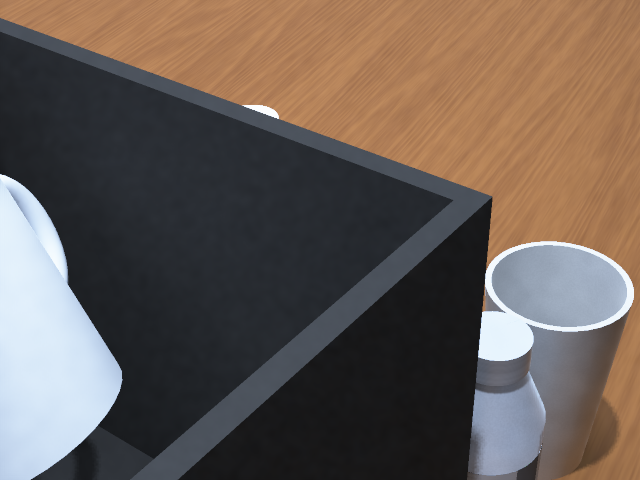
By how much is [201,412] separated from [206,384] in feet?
0.068

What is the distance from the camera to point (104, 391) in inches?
15.88

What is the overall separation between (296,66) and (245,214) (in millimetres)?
513

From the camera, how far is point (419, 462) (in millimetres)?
386

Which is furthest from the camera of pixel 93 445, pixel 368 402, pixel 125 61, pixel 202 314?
pixel 125 61

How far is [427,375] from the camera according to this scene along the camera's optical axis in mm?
365

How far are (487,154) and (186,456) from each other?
567mm

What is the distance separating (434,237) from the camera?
13.38 inches

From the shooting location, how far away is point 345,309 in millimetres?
312

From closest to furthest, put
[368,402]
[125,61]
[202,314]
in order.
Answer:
[368,402]
[202,314]
[125,61]

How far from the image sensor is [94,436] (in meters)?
0.575

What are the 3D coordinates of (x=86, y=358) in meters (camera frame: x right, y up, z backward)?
(-0.083, -0.042, -0.399)

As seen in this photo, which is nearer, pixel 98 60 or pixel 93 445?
pixel 98 60

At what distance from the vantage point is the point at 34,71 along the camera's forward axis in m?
0.463

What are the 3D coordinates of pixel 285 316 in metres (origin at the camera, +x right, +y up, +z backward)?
(-0.014, -0.030, -0.439)

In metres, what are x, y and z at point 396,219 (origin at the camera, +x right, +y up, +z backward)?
(0.026, 0.007, -0.376)

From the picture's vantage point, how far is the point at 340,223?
39.4cm

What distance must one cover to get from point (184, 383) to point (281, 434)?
0.219m

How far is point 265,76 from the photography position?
90.6cm

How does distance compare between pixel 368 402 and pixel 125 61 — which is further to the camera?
pixel 125 61

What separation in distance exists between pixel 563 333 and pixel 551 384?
3.3 cm

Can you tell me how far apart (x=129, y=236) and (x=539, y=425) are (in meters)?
0.188

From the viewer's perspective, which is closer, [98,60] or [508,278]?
[98,60]
